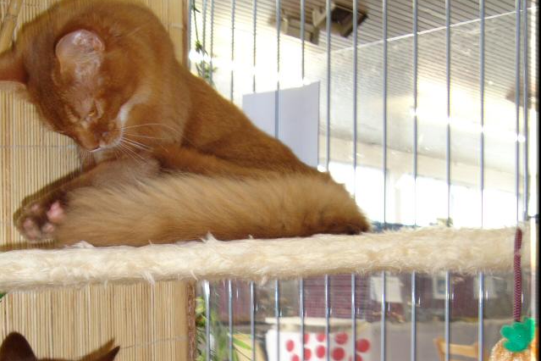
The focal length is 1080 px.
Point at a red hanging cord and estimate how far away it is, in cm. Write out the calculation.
Position in the image: (517, 275)
Edge pixels: (516, 319), (518, 226)
Span in the image = sqrt((518 - 516)**2 + (319 - 226)**2) = 93 px
True span ~ 6.0 cm
Distance = focal length * true span / span in the image = 1080 * 6.0 / 93 = 69.7 cm
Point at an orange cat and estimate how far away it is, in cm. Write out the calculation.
Position in the image: (151, 138)
Edge pixels: (11, 48), (361, 230)
Span in the image = sqrt((361 - 11)**2 + (230 - 48)**2) = 394 px
True span ~ 33.9 cm
Distance = focal length * true span / span in the image = 1080 * 33.9 / 394 = 92.9 cm
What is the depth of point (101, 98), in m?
0.93
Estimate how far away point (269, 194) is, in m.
0.84
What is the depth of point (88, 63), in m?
0.92
